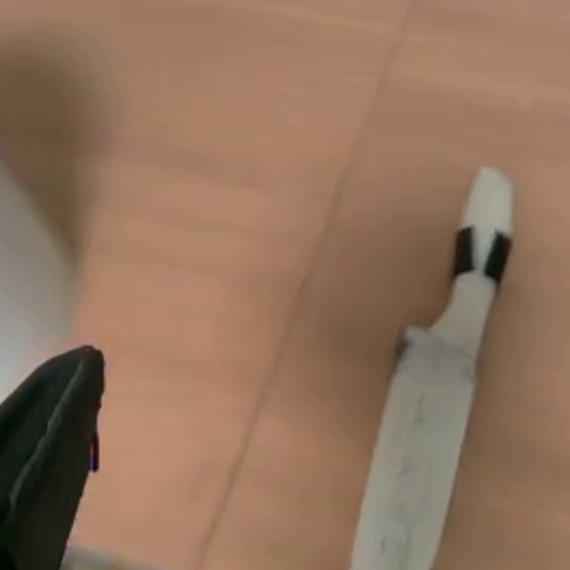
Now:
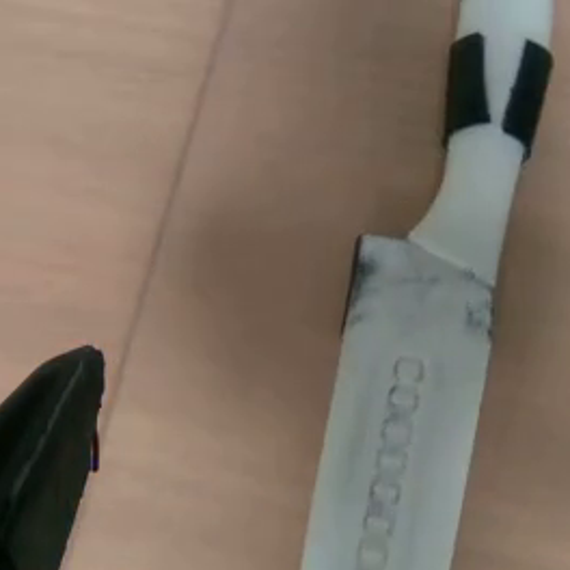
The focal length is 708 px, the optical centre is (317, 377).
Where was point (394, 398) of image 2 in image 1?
[418, 415]
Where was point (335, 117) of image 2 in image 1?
[391, 268]
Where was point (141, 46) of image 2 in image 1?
[285, 227]
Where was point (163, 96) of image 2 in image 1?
[296, 253]
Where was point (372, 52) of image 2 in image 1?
[413, 235]
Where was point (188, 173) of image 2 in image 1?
[308, 293]
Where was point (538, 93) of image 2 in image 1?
[503, 257]
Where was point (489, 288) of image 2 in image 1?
[473, 358]
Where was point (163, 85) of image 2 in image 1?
[296, 247]
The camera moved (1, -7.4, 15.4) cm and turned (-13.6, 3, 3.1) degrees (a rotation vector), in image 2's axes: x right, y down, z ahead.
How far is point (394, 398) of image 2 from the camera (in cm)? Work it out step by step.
Match in image 1: (418, 415)
Lens distortion: small
Without the rotation = (418, 415) rotated by (13.6, -3, -3.1) degrees = (379, 241)
Parallax in y = 241 − 398 = -157 px
Pixels from centre = 241 − 377 = -136 px
Depth = (focal length × move down − pixels from centre × move ahead) / parallax = (708 × (-7.4) − (-136) × 15.4) / (-157) = (-5239.2 − (-2094.4)) / (-157) = -3144.8 / (-157) = 20.0 cm
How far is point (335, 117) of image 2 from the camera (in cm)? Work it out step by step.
Match in image 1: (391, 268)
Lens distortion: small
Without the rotation = (391, 268) rotated by (13.6, -3, -3.1) degrees = (346, 84)
Parallax in y = 84 − 117 = -33 px
Pixels from centre = 84 − 377 = -293 px
Depth = (focal length × move down − pixels from centre × move ahead) / parallax = (708 × (-7.4) − (-293) × 15.4) / (-33) = (-5239.2 − (-4512.2)) / (-33) = -727 / (-33) = 22.0 cm
